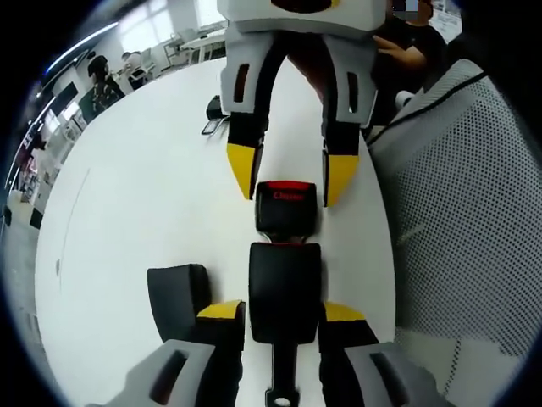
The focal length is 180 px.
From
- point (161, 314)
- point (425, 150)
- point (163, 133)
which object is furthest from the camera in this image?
point (163, 133)

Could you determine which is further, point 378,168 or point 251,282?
point 378,168

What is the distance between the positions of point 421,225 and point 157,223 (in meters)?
0.278

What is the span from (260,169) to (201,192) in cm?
6.8

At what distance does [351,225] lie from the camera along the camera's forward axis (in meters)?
0.156

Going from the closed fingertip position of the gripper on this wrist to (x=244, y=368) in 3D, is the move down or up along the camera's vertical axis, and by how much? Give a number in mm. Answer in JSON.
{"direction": "down", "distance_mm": 72}

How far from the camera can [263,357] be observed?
11.5 cm

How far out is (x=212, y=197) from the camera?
0.570 feet

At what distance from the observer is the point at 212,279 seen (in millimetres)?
143

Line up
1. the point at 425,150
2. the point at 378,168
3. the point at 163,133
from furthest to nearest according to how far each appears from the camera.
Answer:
the point at 163,133, the point at 378,168, the point at 425,150

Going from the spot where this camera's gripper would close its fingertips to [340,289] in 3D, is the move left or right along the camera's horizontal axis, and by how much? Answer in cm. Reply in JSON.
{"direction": "right", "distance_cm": 4.7}

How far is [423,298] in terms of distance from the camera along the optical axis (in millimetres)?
124

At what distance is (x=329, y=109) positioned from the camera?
0.323 feet

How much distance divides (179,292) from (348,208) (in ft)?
0.536

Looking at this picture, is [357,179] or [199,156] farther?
[199,156]

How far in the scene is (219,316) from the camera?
8.0 centimetres

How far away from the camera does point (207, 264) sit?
14.8 cm

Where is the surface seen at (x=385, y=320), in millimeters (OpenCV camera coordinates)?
(95, 94, 120)

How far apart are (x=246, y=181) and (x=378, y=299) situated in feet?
0.492

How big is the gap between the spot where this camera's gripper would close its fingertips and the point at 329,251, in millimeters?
58

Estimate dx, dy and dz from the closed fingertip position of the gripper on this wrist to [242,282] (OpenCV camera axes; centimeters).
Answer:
(-3.4, -0.2, 2.6)

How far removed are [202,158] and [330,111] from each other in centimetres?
15.8

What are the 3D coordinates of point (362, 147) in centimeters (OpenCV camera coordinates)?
(10.3, -8.5, 19.3)

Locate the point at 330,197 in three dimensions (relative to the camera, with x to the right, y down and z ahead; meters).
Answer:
(0.040, -0.014, 0.136)

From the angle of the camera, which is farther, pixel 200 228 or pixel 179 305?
pixel 200 228

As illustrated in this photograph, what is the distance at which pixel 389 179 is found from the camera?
0.177 m

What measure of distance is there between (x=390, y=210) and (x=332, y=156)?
11.4cm
